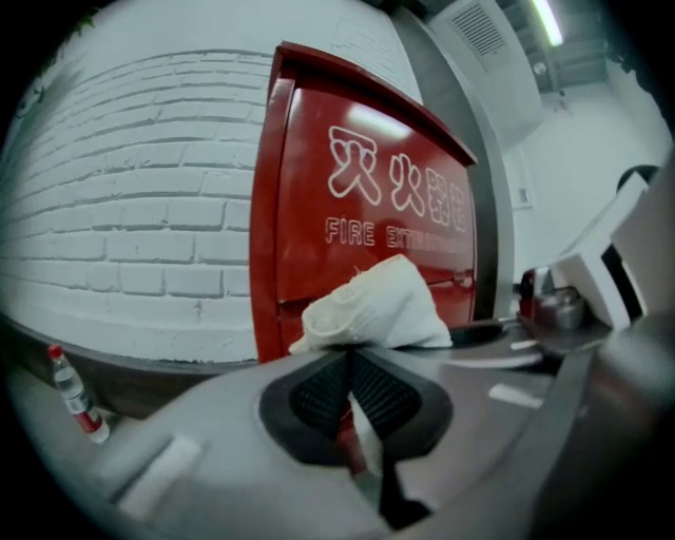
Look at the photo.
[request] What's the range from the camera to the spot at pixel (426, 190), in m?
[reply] 0.154 meters
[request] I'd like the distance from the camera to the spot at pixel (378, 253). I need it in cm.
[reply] 12.2 centimeters
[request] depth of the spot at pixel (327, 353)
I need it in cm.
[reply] 9.5 centimeters
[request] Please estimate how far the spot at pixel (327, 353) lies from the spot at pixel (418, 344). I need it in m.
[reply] 0.067 meters
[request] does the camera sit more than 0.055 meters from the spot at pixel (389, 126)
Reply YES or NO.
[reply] YES
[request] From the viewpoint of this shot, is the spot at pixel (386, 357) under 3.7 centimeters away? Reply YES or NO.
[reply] NO
